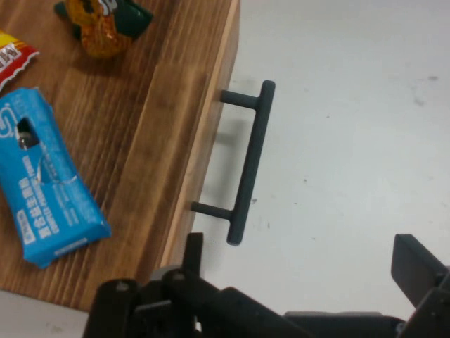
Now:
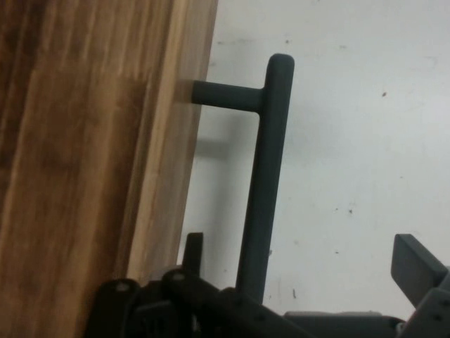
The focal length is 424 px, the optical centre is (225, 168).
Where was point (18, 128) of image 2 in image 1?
[148, 88]
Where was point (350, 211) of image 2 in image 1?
[305, 180]
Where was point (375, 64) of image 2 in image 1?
[323, 100]
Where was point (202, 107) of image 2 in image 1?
[221, 115]
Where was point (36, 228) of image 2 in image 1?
[152, 130]
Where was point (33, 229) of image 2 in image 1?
[151, 130]
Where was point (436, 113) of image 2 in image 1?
[358, 130]
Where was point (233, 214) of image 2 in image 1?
[235, 177]
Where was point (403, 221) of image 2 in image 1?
[335, 188]
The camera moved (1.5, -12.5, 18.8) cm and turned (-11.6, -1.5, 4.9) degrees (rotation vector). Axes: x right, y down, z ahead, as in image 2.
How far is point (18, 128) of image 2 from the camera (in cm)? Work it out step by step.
Same point in image 1: (148, 88)
Lens distortion: small
With the camera's turn undone = (148, 88) rotated by (11.6, 1.5, -4.9) degrees = (144, 2)
Parallax in x = 144 - 18 = 126 px
Pixels from centre = 144 - 225 = -81 px
Depth = (focal length · move right - pixels from centre · move ahead) / parallax = (424 · 1.5 - (-81) · 18.8) / 126 = (636 - (-1522.8)) / 126 = 2158.8 / 126 = 17.1 cm
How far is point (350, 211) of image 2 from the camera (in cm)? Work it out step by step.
Same point in image 1: (305, 180)
Lens distortion: small
With the camera's turn undone = (305, 180) rotated by (11.6, 1.5, -4.9) degrees = (315, 86)
Parallax in y = 86 - 211 = -125 px
Pixels from centre = 86 - 168 = -82 px
Depth = (focal length · move down - pixels from centre · move ahead) / parallax = (424 · (-12.5) - (-82) · 18.8) / (-125) = (-5300 - (-1541.6)) / (-125) = -3758.4 / (-125) = 30.1 cm
